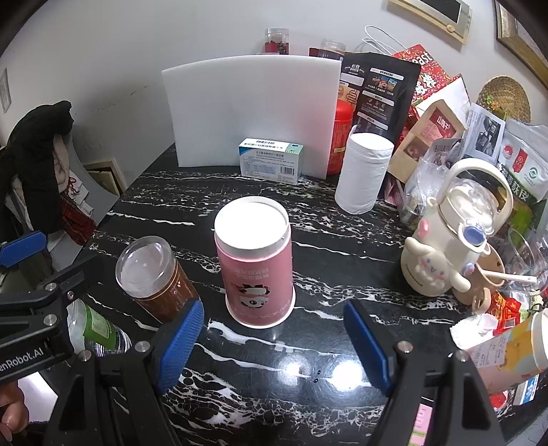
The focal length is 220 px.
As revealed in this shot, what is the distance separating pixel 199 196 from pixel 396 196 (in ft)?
1.317

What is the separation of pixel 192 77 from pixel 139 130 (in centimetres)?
52.5

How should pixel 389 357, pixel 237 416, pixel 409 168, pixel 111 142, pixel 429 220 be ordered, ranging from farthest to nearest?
pixel 111 142, pixel 409 168, pixel 429 220, pixel 237 416, pixel 389 357

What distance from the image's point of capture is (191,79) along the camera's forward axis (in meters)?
0.354

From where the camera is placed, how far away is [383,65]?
312 mm

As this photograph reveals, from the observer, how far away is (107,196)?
2.747 ft

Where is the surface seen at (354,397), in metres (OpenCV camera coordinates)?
(0.094, 0.196, 0.180)

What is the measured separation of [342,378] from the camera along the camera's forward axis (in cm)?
19.9

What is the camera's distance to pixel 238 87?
0.360 m

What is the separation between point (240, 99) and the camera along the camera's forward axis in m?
0.381

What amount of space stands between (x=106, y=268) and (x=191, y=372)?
0.243m

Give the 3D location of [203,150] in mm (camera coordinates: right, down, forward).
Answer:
(-163, -172, 481)

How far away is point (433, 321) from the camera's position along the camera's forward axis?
236 millimetres

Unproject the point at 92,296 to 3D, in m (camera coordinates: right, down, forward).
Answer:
(-0.305, 0.116, 0.261)

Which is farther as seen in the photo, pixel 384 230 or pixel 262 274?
pixel 384 230

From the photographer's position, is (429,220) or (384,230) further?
(384,230)

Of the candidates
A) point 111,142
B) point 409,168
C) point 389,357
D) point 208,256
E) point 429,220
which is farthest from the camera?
point 111,142

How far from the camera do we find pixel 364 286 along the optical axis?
0.939 ft

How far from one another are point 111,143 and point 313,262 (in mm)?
1021

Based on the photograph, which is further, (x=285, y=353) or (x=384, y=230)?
(x=384, y=230)

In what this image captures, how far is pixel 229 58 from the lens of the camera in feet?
1.034

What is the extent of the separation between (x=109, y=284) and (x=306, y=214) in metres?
0.365

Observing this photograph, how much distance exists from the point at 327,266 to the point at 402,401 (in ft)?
0.898
